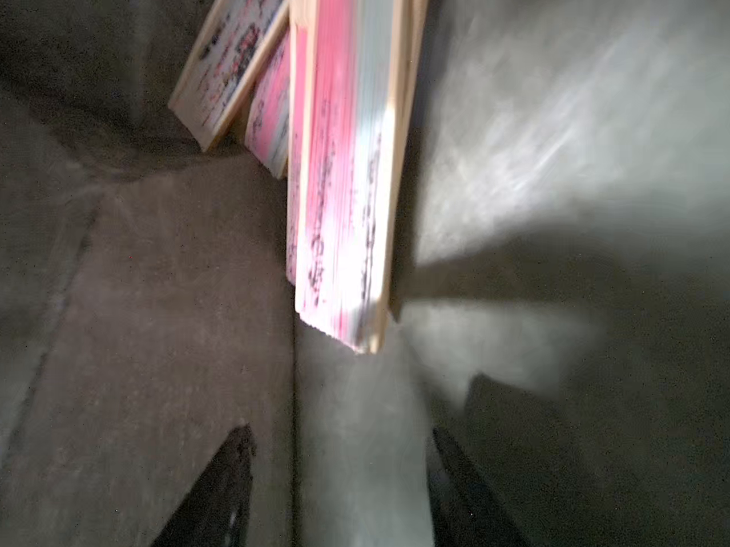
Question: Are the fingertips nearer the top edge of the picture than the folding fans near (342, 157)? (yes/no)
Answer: No.

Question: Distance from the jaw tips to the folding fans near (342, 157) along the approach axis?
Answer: Still 0.061 m.

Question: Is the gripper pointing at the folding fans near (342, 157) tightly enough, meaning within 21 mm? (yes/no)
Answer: no

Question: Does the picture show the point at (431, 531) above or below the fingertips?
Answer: In the picture, the point at (431, 531) is below the fingertips.

